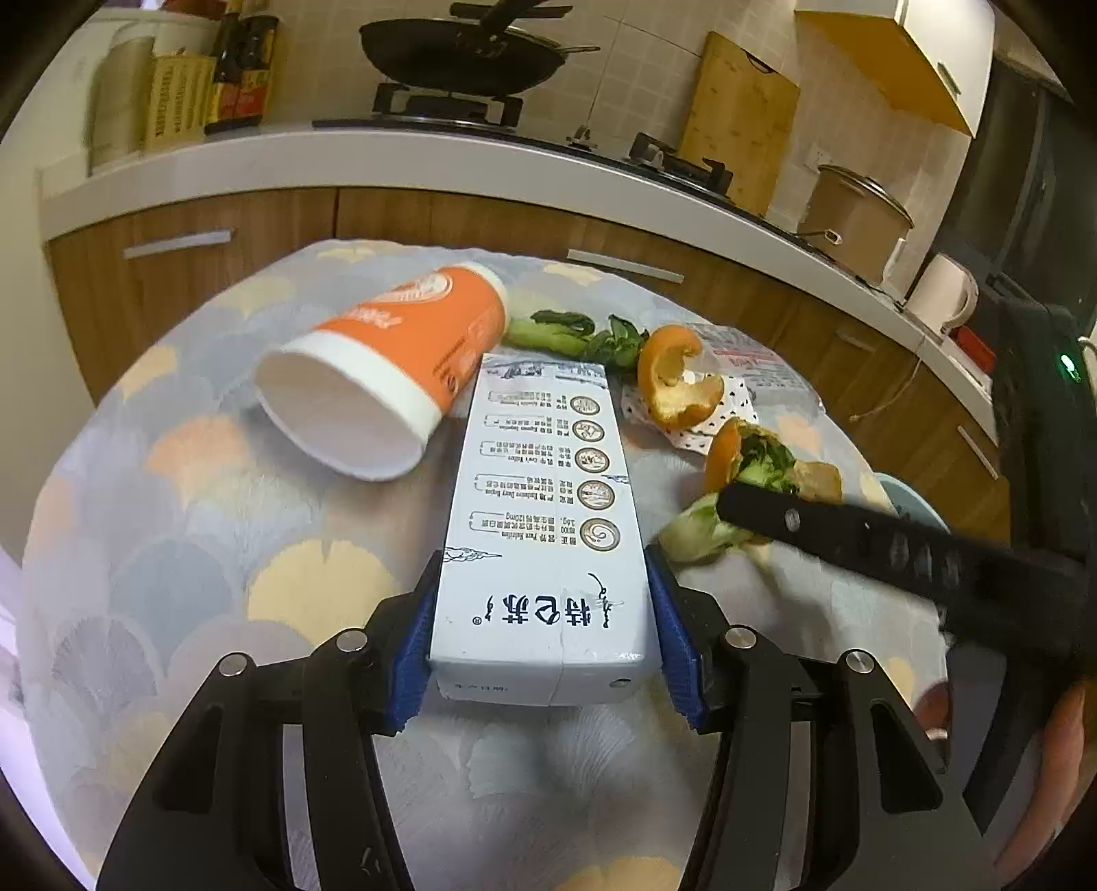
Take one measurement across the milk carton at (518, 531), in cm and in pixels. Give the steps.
True span ≈ 5.3 cm
Endpoints: (447, 526), (642, 541)
Apparent span = sqrt((642 - 447)^2 + (541 - 526)^2) = 196 px
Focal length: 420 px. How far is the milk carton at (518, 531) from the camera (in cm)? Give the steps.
Distance from the camera = focal length * true span / apparent span = 420 * 5.3 / 196 = 11.4 cm
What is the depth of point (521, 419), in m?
0.144
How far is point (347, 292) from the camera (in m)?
0.242
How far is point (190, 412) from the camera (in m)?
0.149
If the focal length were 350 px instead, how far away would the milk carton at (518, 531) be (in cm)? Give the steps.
Distance from the camera = focal length * true span / apparent span = 350 * 5.3 / 196 = 9.5 cm
